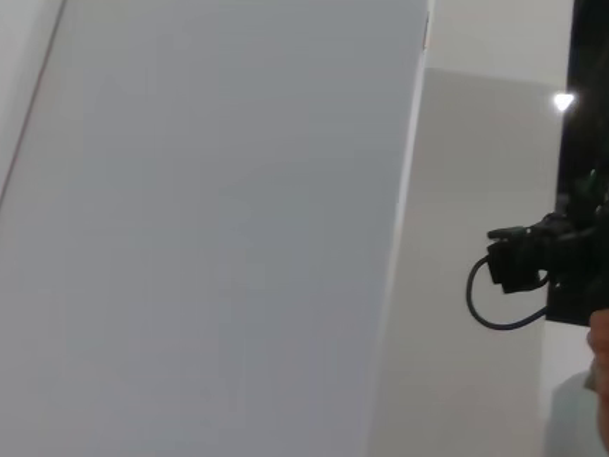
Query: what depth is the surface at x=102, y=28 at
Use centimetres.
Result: 90.6 centimetres.
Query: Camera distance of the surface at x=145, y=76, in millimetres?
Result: 882 millimetres.
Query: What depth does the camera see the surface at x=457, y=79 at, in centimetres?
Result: 189.5 centimetres.
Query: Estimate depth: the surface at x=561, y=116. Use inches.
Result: 73.2 inches.
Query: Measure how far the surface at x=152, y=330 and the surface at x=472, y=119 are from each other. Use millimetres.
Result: 1228 millimetres.
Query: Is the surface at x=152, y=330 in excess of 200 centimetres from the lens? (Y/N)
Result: N.
